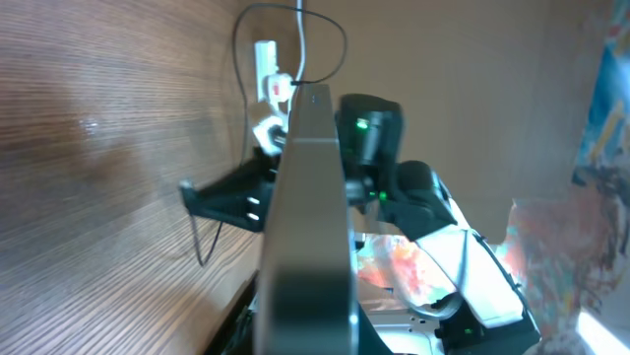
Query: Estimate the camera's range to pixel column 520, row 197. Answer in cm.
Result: 93.8 cm
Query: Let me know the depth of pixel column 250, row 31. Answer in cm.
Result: 54.1 cm
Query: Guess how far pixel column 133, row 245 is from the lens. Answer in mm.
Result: 312 mm
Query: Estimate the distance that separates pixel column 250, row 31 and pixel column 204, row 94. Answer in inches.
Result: 7.5 in
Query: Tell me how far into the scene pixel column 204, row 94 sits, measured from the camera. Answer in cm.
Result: 41.5 cm
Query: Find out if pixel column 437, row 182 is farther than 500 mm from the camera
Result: nope
